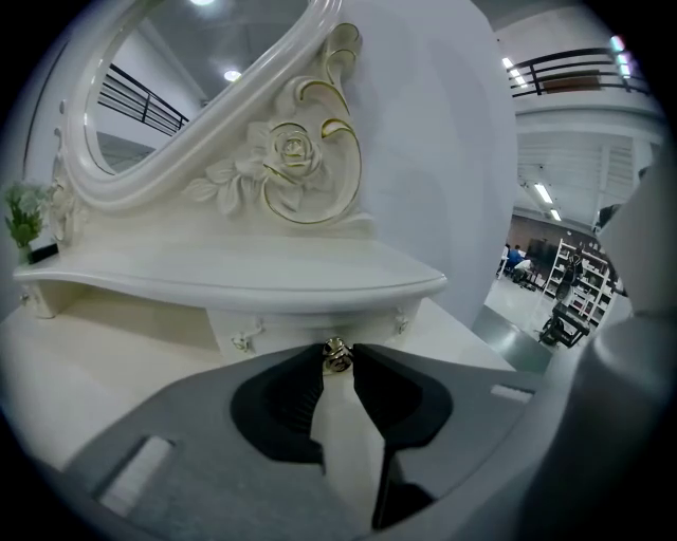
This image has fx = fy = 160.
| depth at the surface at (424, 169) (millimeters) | 244 |
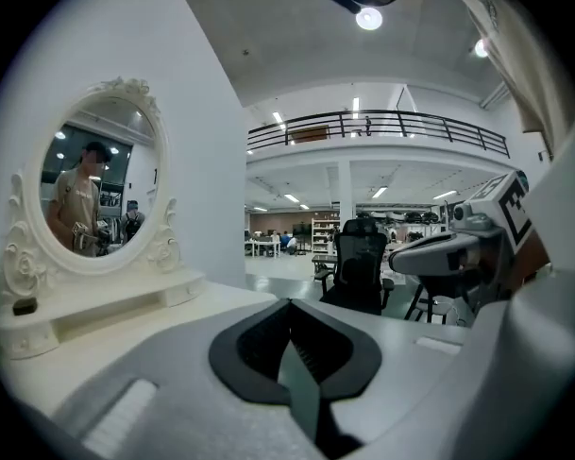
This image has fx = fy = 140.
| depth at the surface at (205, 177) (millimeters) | 765 |
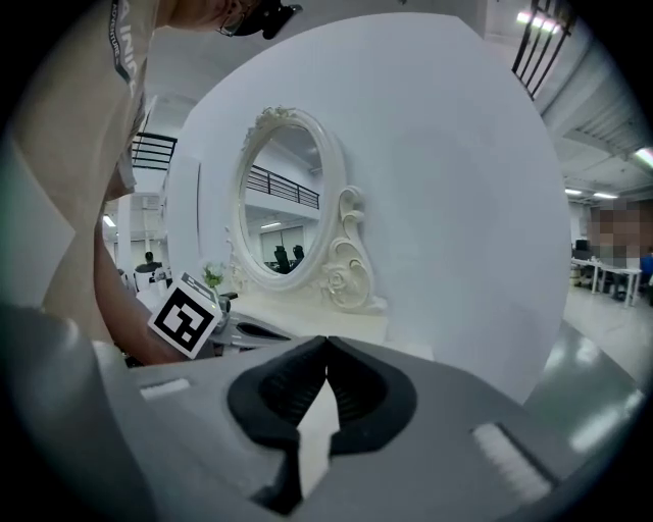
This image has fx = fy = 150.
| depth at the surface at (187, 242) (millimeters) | 1002 |
